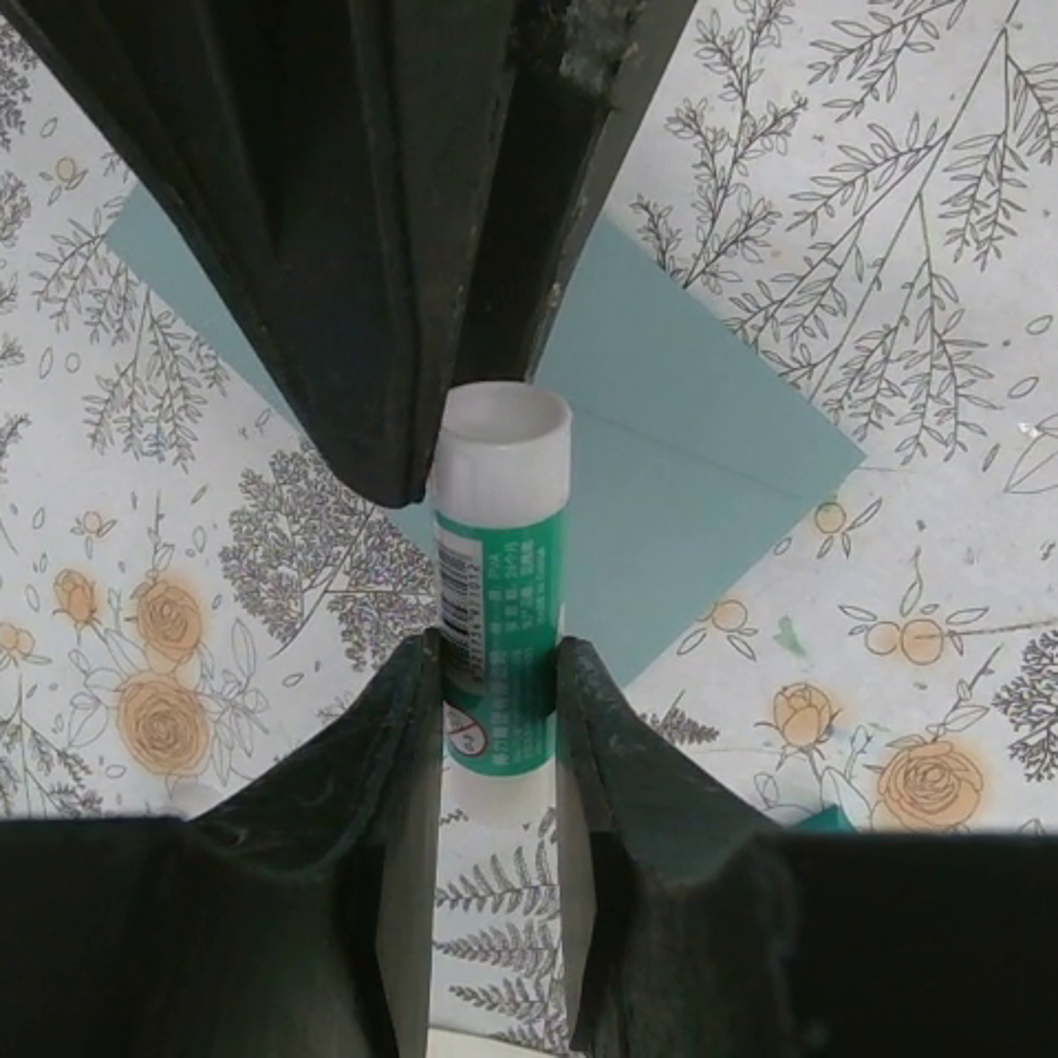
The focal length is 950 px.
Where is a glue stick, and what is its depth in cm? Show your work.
Position in the image: (499, 468)
Opposite edges: (439, 579), (563, 579)
Size in pixels = 563 - 439 = 124 px
True size ≈ 1.7 cm
Distance from the camera = focal length * true size / size in pixels = 950 * 1.7 / 124 = 13.0 cm
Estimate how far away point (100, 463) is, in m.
0.33
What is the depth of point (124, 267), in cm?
30.7
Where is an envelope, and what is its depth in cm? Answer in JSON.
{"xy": [713, 457], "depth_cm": 26.0}
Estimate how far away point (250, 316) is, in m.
0.12
